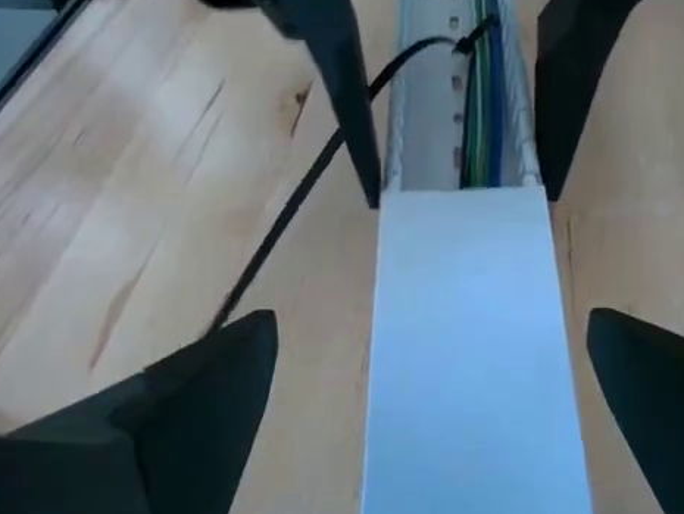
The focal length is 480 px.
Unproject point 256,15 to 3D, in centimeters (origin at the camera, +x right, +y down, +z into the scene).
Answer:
(-5.2, -14.9, 30.2)

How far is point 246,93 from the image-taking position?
10.44 inches

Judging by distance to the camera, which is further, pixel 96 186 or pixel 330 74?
pixel 96 186

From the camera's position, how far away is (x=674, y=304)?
160 millimetres

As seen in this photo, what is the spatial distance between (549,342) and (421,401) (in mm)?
35

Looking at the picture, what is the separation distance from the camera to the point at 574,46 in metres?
0.131

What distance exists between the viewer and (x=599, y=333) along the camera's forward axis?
3.90 inches

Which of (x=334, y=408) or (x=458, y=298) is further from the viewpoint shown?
(x=334, y=408)

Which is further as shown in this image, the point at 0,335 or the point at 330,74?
the point at 0,335

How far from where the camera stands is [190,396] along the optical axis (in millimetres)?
74

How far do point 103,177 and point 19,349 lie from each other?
0.295ft

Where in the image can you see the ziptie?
[296,192]

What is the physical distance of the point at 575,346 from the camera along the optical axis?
16.0 centimetres

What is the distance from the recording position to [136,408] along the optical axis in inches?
2.65

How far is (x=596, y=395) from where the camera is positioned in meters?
0.151

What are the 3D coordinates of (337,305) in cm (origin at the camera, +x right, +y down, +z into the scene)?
(-0.1, 1.9, 18.8)

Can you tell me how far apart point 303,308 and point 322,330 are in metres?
0.013

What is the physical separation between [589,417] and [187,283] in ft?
0.531
